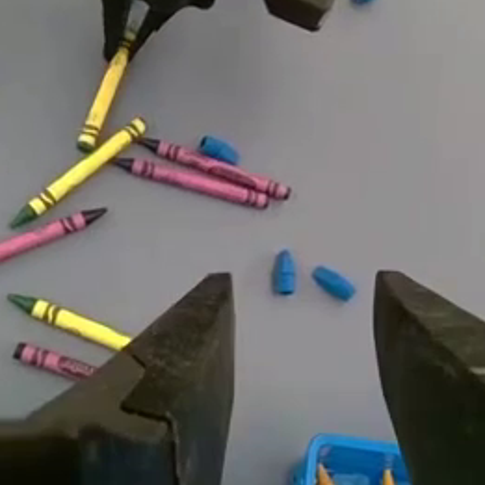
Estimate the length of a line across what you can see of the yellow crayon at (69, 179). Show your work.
Actual size ≈ 9.0 cm
Endpoints: (11, 226), (144, 121)
Size in the image = √((144 − 11)² + (226 − 121)²) = 169 px
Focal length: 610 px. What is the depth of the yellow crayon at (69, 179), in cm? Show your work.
Distance from the camera = focal length × actual size ÷ size in the image = 610 × 9.0 ÷ 169 = 32.5 cm
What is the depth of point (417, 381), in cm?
8.7
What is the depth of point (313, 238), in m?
0.354
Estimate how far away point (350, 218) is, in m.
0.365
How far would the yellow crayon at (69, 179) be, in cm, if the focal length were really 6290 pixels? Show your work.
Distance from the camera = focal length × actual size ÷ size in the image = 6290 × 9.0 ÷ 169 = 335.0 cm
